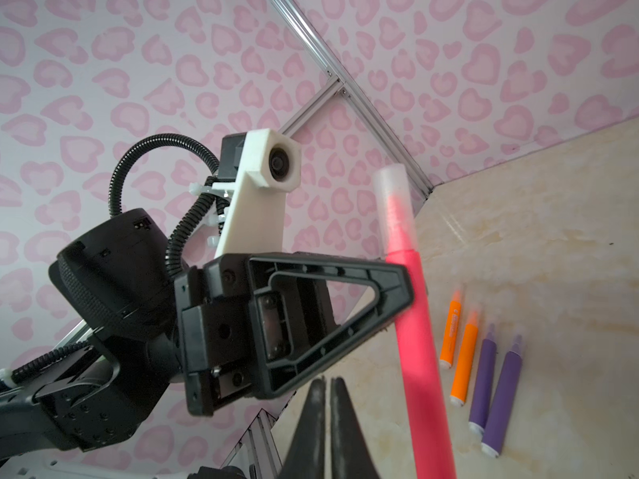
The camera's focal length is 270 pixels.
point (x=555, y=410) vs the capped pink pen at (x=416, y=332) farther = point (x=555, y=410)
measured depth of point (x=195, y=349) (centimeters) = 12.2
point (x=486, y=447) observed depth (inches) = 9.7
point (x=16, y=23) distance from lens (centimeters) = 52.2
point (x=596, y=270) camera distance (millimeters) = 293
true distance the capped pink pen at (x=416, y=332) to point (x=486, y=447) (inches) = 9.2
